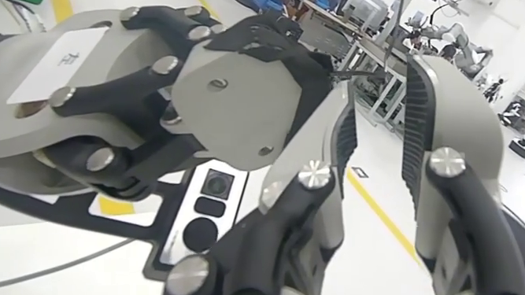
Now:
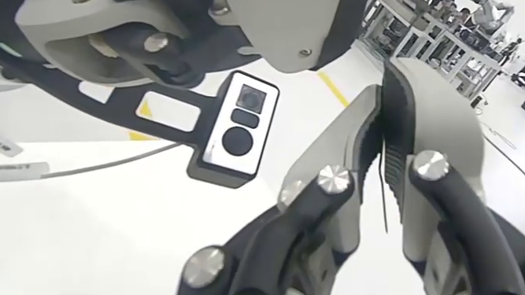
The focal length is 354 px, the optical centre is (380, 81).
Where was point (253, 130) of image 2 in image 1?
[218, 220]
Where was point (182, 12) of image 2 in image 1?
[132, 122]
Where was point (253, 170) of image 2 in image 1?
hidden
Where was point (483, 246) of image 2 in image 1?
on the gripper
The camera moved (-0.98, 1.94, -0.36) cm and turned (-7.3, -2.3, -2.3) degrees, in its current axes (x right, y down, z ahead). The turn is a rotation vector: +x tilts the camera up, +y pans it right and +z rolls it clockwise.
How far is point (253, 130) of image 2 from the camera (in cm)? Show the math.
Match in image 1: (218, 220)
Lens distortion: small
Corrected for the turn = (218, 220) rotated by (7.3, 2.3, 2.3) degrees = (237, 162)
Disparity in y = 162 − 130 = 32 px
Pixels from centre = 162 − 81 = 81 px
Depth = (focal length × move down − pixels from centre × move ahead) ÷ disparity = (354 × 1.94 − 81 × (-0.36)) ÷ 32 = (686.76 − (-29.16)) ÷ 32 = 715.92 ÷ 32 = 22.4 cm
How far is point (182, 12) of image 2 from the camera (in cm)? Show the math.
Match in image 1: (132, 122)
Lens distortion: small
Corrected for the turn = (132, 122) rotated by (7.3, 2.3, 2.3) degrees = (153, 67)
Disparity in y = 67 − 12 = 55 px
Pixels from centre = 67 − 81 = -14 px
Depth = (focal length × move down − pixels from centre × move ahead) ÷ disparity = (354 × 1.94 − (-14) × (-0.36)) ÷ 55 = (686.76 − 5.04) ÷ 55 = 681.72 ÷ 55 = 12.4 cm
